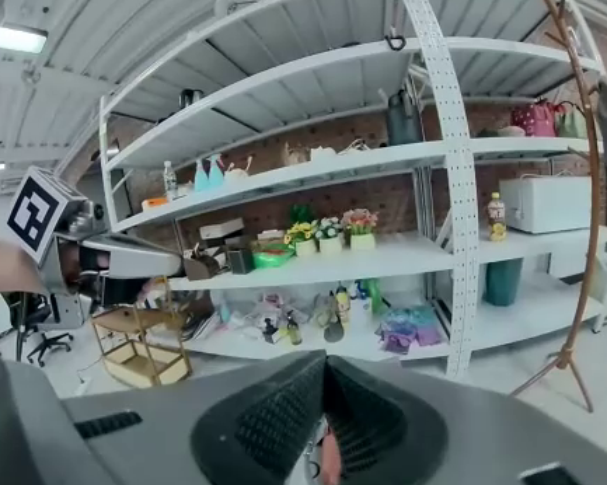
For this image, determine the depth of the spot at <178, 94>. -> It's about 128.6 cm away.
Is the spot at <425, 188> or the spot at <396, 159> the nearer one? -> The spot at <396, 159>, I think.
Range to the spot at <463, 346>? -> Close to 72.5 cm.
